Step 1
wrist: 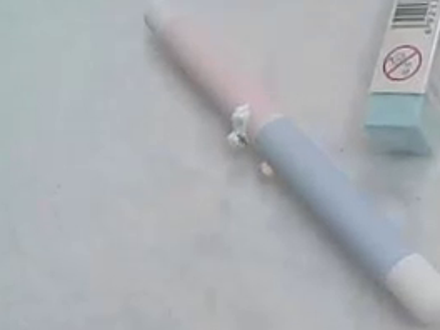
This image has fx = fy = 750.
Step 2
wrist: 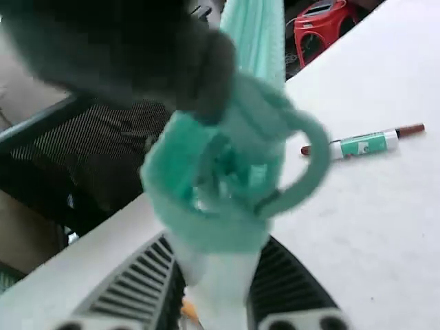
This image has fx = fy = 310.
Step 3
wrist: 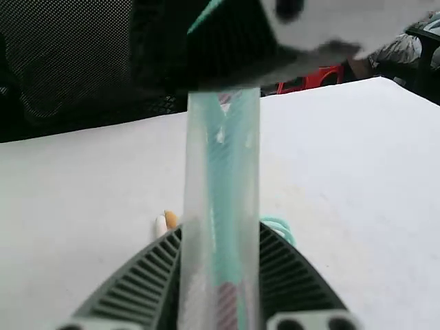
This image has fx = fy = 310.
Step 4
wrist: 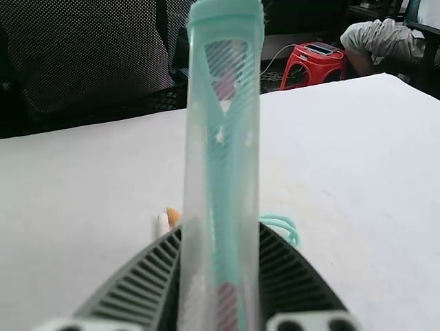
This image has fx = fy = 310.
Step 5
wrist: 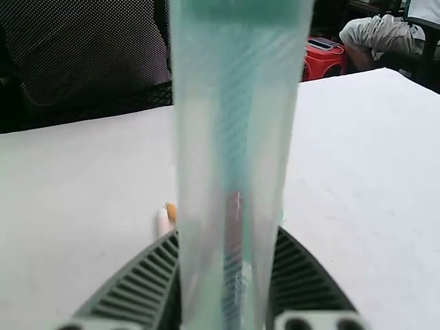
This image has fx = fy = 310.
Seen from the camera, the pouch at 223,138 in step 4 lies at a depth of 14.0 centimeters.
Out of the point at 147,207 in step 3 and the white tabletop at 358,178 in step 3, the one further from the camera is the white tabletop at 358,178 in step 3.
